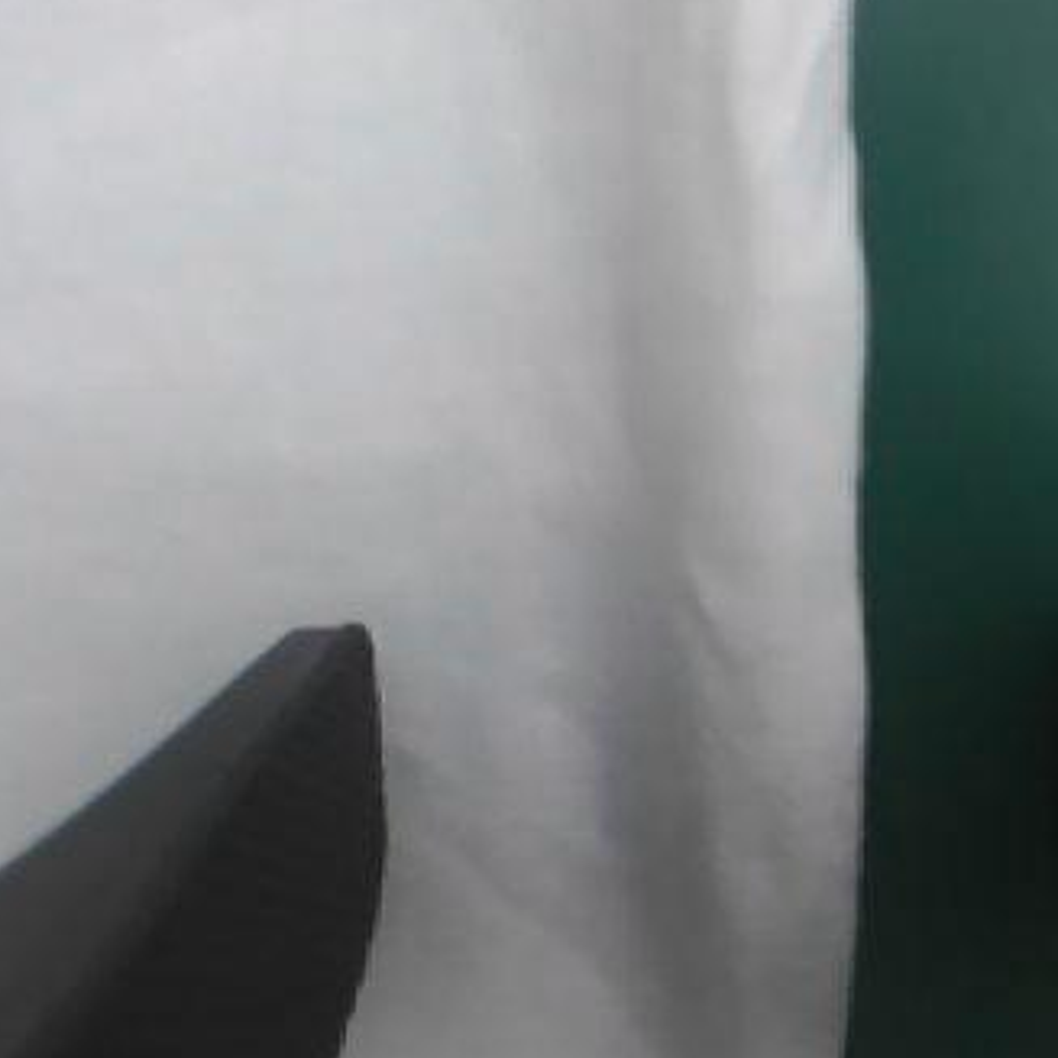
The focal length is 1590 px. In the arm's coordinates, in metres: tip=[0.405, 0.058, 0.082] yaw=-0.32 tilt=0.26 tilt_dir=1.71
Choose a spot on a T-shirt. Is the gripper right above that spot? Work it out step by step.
T-shirt: at (257, 118)
Spot straight below the gripper: (714, 730)
Gap right in the image ≈ -0.036 m
Gap up in the image ≈ 0.046 m
Image right, in the arm's axes = (cos(yaw), sin(yaw)) = (cos(-0.32), sin(-0.32)) = (0.949, -0.315)
Image up, in the arm's axes = (-sin(yaw), cos(yaw)) = (0.315, 0.949)
Move = gap right × image right + gap up × image up = -0.036 × (0.949, -0.315) + 0.046 × (0.315, 0.949) = (-0.020, 0.055) m
New position = tip + move = (0.405, 0.058) + (-0.020, 0.055) = (0.385, 0.113) m
Length of the move = √((-0.020)² + 0.055²) = 0.059 m
Lined up (within 0.02 m)? 0.059 ≥ 0.02, so no
